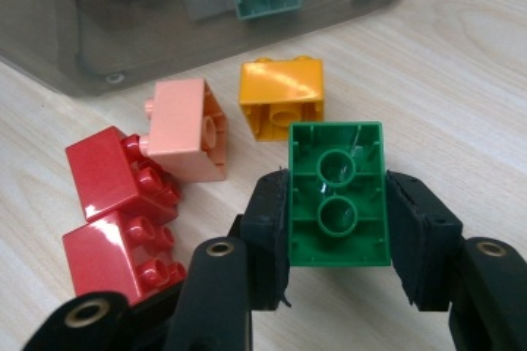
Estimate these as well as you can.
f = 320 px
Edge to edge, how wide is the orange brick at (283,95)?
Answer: ~31 mm.
